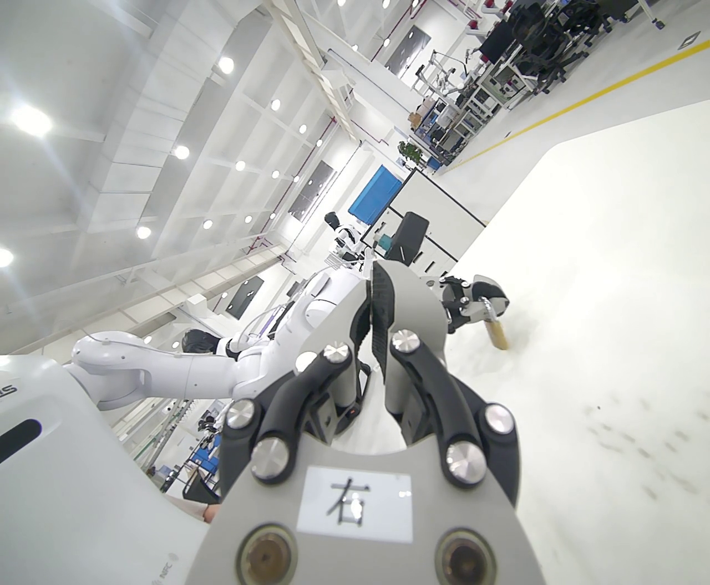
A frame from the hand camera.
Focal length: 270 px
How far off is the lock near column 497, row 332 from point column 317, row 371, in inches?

around 11.5 inches

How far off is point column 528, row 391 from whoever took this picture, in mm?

around 250 millimetres

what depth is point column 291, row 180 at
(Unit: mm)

around 5211 millimetres

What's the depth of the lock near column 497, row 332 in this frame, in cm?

around 31.1 centimetres

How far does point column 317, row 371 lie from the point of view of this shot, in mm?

around 79 millimetres

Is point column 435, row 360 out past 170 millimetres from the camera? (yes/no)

no

